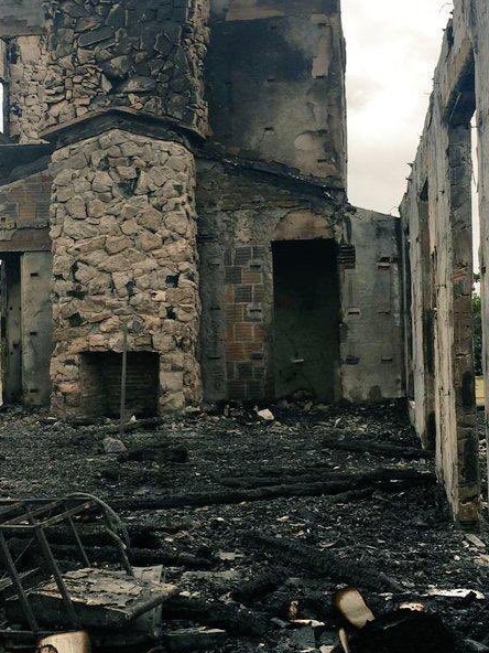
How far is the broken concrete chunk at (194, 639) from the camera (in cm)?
455.1
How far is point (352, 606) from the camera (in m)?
4.484
